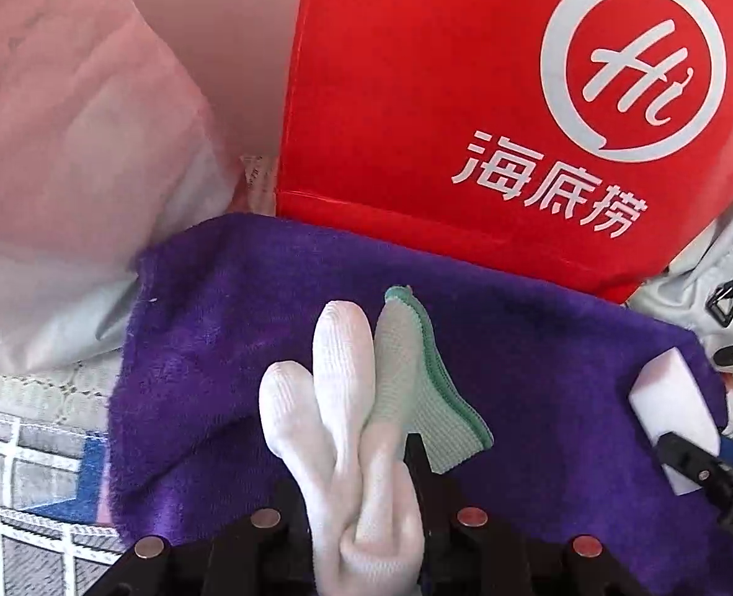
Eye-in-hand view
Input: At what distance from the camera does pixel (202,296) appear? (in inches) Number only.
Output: 5.0
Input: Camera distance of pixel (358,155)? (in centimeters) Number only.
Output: 13.8
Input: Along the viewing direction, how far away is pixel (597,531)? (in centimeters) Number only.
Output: 14.8
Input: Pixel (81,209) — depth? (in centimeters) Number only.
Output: 8.5
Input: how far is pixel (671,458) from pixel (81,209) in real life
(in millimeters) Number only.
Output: 287
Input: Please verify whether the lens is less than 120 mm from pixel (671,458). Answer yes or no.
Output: no
